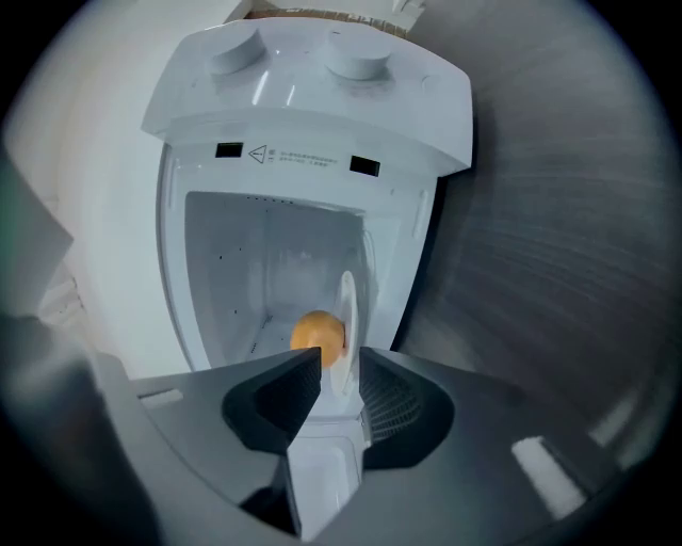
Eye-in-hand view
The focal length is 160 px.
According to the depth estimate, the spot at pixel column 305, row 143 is 9.3 cm from the camera.
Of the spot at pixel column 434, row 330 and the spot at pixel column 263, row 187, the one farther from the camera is the spot at pixel column 434, row 330.
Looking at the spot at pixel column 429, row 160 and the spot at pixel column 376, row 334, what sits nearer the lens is the spot at pixel column 429, row 160.
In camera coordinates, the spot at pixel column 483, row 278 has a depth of 8.8 cm.
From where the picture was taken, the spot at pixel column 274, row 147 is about 9.2 cm away.
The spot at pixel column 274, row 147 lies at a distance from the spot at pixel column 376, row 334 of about 19.0 cm.
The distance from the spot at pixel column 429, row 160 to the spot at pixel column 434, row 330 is 13.7 cm.
